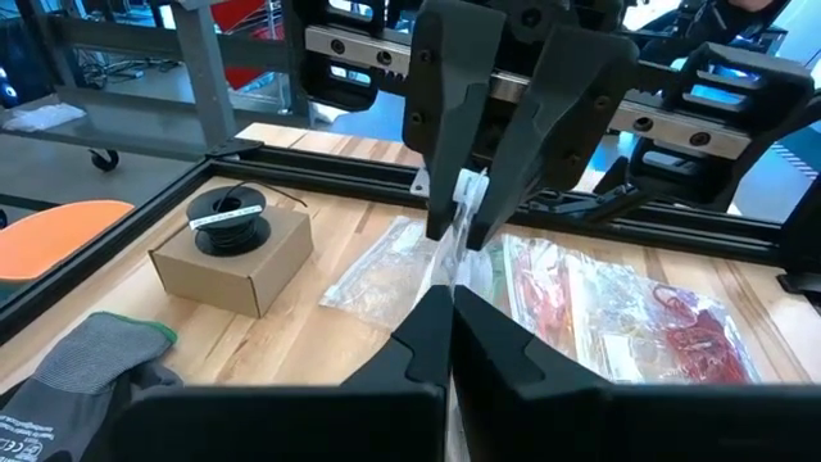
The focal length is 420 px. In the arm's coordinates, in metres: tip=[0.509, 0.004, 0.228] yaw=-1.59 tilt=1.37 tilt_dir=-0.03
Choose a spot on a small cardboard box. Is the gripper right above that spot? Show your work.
Small cardboard box: pixel (234, 263)
Going straight down, the gripper lands: below the image
Error right in the image ~ -0.161 m
Error up in the image ~ 0.211 m
Image right, in the arm's axes = (cos(yaw), sin(yaw)) = (cos(-1.59), sin(-1.59)) = (-0.019, -1.000)
Image up, in the arm's axes = (-sin(yaw), cos(yaw)) = (1.000, -0.019)
Move = error right * image right + error up * image up = -0.161 * (-0.019, -1.000) + 0.211 * (1.000, -0.019) = (0.214, 0.157) m
New position = tip + move = (0.509, 0.004) + (0.214, 0.157) = (0.723, 0.161) m
Length of the move = sqrt(0.214**2 + 0.157**2) = 0.265 m
Lined up (within 0.02 m)? 0.265 >= 0.02, so no
